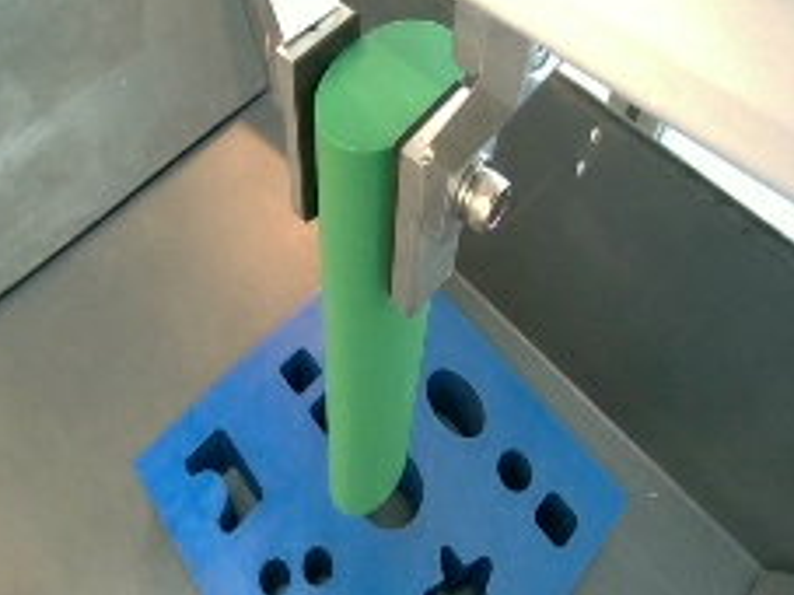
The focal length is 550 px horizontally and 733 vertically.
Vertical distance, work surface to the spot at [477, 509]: 5.0cm
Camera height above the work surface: 38.8cm
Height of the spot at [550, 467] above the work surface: 5.0cm
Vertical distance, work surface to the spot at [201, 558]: 5.0cm
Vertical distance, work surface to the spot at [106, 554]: 0.0cm
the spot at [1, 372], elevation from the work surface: 0.0cm
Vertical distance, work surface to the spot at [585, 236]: 8.4cm
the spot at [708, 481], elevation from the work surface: 1.9cm
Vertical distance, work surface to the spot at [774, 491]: 4.5cm
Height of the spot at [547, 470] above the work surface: 5.1cm
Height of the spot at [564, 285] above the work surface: 5.0cm
